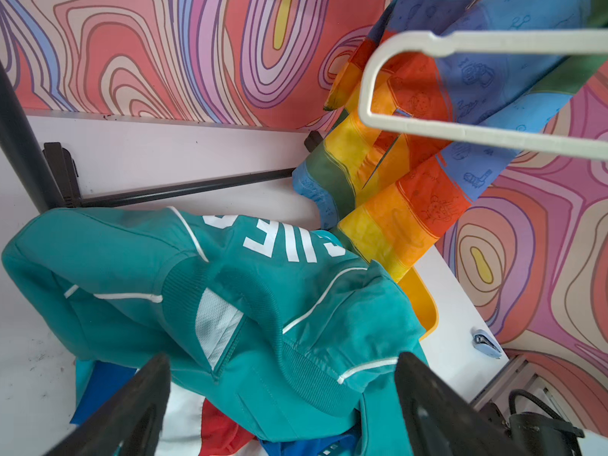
(1) Identify whichever of the spot at 440,254 and the spot at 177,219 lies farther from the camera.
(1) the spot at 440,254
(2) the spot at 177,219
Solution: 1
(2) Is the spot at 583,399 nearer than 40 in to the camera or not?
(1) Yes
(2) No
Solution: 1
(3) In this picture, how far from the camera is the spot at 372,308?
(1) 4 in
(2) 9 in
(3) 2 in
(4) 19 in
Solution: 2
(4) Please compute the straight-line distance between the spot at 177,219 and the spot at 372,308.
(1) 12 in
(2) 19 in
(3) 7 in
(4) 32 in
Solution: 3
(5) Please tell me whether the spot at 143,106 or the spot at 273,336 is farther from the camera.
(1) the spot at 143,106
(2) the spot at 273,336
Solution: 1
(6) Tell me if the spot at 296,361 is beyond 20 in from the camera.
(1) No
(2) Yes
Solution: 1
